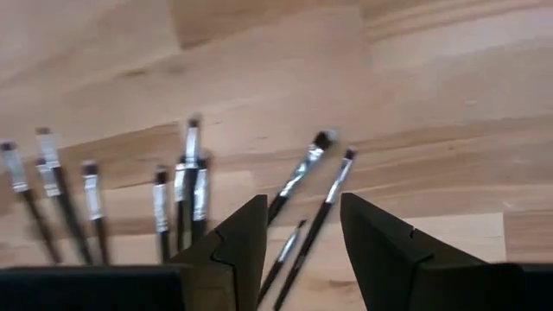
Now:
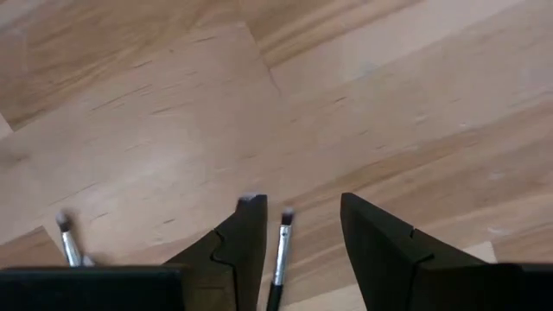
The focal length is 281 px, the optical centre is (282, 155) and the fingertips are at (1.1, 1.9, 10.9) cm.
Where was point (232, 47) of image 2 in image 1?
[346, 23]
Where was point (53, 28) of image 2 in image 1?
out of view
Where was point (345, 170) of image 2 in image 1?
[403, 128]
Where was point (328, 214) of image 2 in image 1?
[384, 160]
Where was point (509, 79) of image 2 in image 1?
out of view
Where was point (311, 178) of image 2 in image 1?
[376, 129]
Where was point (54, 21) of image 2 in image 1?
out of view
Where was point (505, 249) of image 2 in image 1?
[514, 222]
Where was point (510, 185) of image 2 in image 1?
[530, 170]
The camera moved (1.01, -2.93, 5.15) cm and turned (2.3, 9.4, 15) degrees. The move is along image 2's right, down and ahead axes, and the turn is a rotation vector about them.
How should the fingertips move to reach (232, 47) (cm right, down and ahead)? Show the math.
Match in image 1: (346, 23)
Lens distortion: small
Without the rotation = (346, 23) rotated by (-2.3, -9.4, -15) degrees = (265, 32)
Disparity in x = 265 − 232 = 33 px
Pixels from centre = 265 − 282 = -17 px
Depth = (focal length × move right − pixels from centre × move ahead) ÷ disparity = (281 × 1.01 − (-17) × 5.15) ÷ 33 = (283.81 − (-87.55)) ÷ 33 = 371.36 ÷ 33 = 11.3 cm
Right of the camera = (x − centre x) × depth ÷ focal length = (232 − 282) × 11.3 ÷ 281 = -2.0 cm
Down from the camera = (y − centre y) × depth ÷ focal length = (47 − 155) × 11.3 ÷ 281 = -4.3 cm
Offset = (right, down, depth) − fingertips = (-2.0, -4.3, 11.3) − (1.1, 1.9, 10.9) = (-3.1, -6.2, 0.4) cm
Is that point where the fingertips would close? no
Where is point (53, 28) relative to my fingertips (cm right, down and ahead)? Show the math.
Match in image 1: out of view, so can't triangulate
Estimated depth ≈ 11.7 cm
Right of the camera ≈ -9.7 cm
Down from the camera ≈ -5.4 cm
Offset = (right, down, depth) − fingertips = (-9.7, -5.4, 11.7) − (1.1, 1.9, 10.9) = (-10.8, -7.3, 0.8) cm
Is that point where the fingertips would close? no
